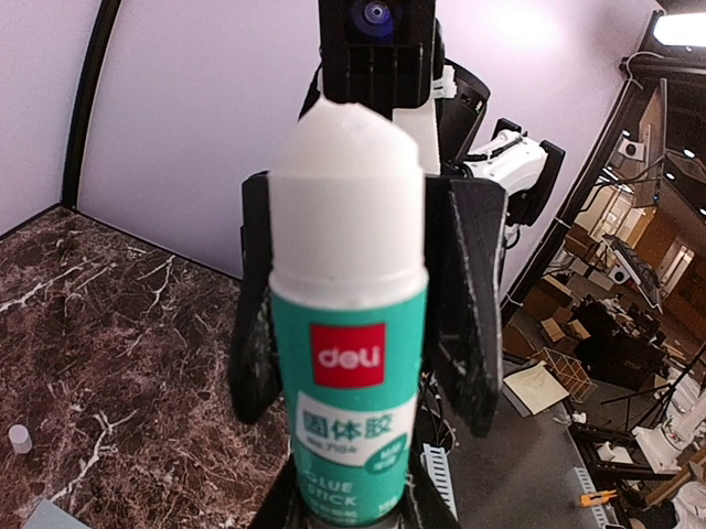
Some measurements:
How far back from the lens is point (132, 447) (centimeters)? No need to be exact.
34 cm.

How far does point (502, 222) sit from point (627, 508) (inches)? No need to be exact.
33 in.

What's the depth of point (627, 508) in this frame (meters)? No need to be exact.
0.51 m.

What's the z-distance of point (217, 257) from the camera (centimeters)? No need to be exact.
76 cm.

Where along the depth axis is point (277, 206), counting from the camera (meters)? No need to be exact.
0.05 m.

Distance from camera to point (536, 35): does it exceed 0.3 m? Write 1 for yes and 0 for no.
1

